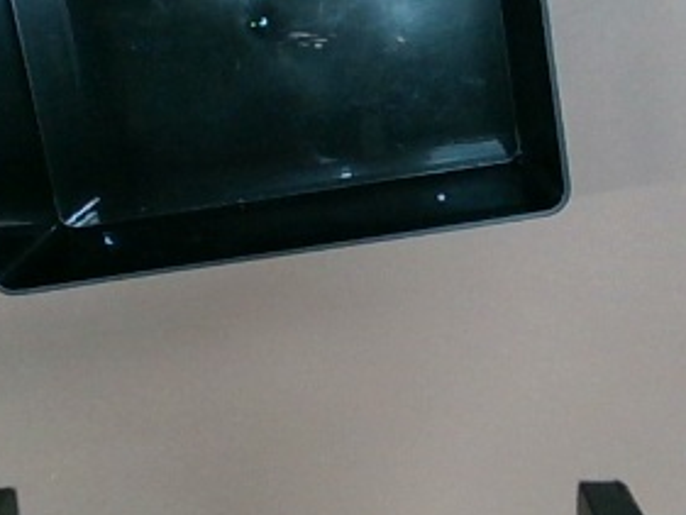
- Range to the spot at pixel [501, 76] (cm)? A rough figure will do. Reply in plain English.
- From the look of it, the spot at pixel [501, 76] is 58 centimeters from the camera.
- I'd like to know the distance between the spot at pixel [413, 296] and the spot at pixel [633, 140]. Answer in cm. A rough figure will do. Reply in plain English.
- The spot at pixel [413, 296] and the spot at pixel [633, 140] sit about 17 centimeters from each other.
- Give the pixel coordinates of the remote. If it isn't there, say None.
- None
